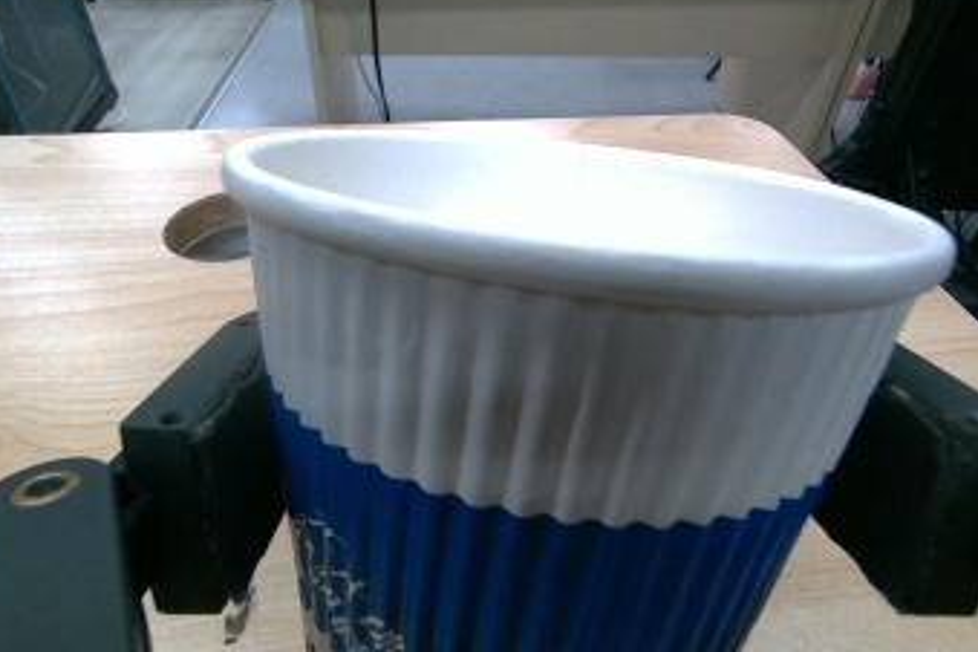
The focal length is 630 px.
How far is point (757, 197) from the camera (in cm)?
9.3
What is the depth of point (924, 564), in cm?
6.8
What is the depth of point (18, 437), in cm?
16.0
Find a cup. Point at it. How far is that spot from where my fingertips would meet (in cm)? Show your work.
Where the fingertips would meet: pixel (535, 341), depth ≈ 11.2 cm
Cup: pixel (584, 327), depth ≈ 4.7 cm
Ahead = object depth - fingertip depth = 4.7 - 11.2 = -6.5 cm
Right of the fingertips ≈ -0.1 cm
Down from the fingertips ≈ -0.5 cm
Total distance = sqrt(ahead^2 + right^2 + down^2) = sqrt((-6.5)^2 + (-0.1)^2 + (-0.5)^2) = 6.5 cm
